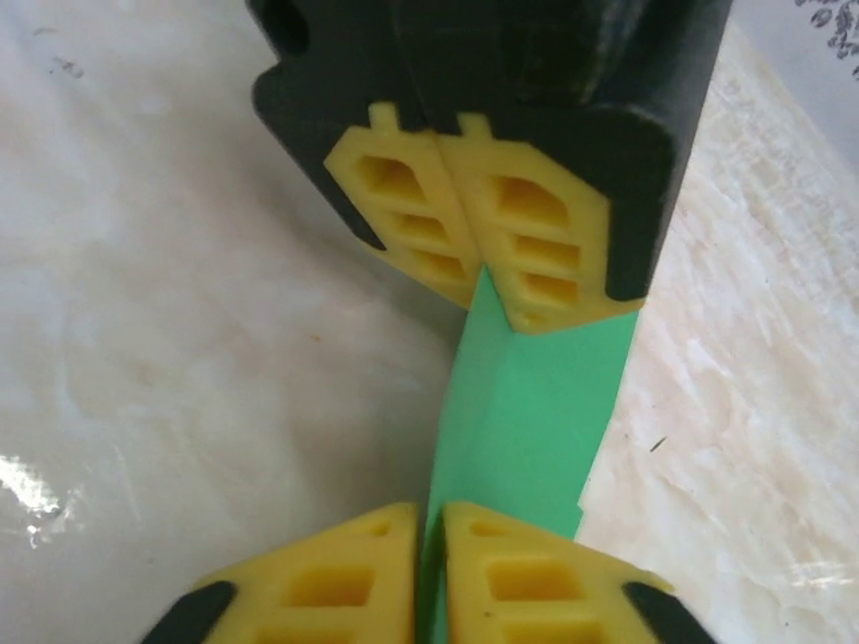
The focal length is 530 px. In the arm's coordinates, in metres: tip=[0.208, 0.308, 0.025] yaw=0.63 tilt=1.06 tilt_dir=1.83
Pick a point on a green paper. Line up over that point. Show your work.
Green paper: pixel (550, 399)
Spot straight below the gripper: (383, 538)
Offset right in the picture ≈ 0.033 m
Offset up in the picture ≈ 0.030 m
Picture right, in the arm's axes = (cos(yaw), sin(yaw)) = (cos(0.63), sin(0.63)) = (0.808, 0.589)
Picture up, in the arm's axes = (-sin(yaw), cos(yaw)) = (-0.589, 0.808)
Move = offset right × picture right + offset up × picture up = 0.033 × (0.808, 0.589) + 0.030 × (-0.589, 0.808) = (0.009, 0.044) m
Goal = tip + move = (0.208, 0.308) + (0.009, 0.044) = (0.217, 0.352) m
Length of the move = √(0.009² + 0.044²) = 0.045 m
Lined up before the move (within 0.02 m)? 0.045 ≥ 0.02, so no
